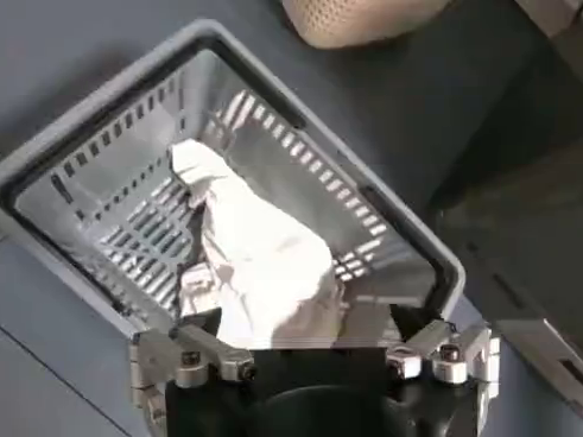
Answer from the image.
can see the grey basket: Y
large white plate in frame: N
